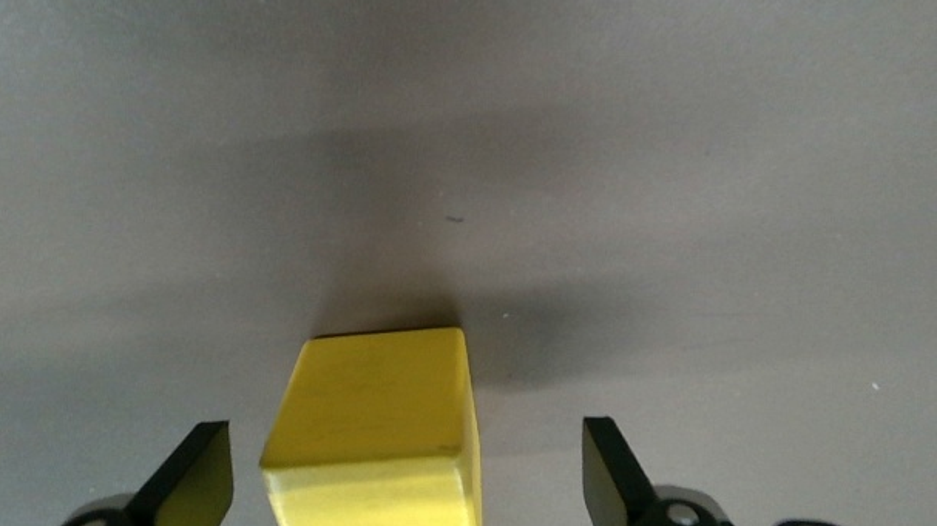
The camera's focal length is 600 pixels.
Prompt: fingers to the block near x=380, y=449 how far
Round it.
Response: The block near x=380, y=449 is 2 cm away.

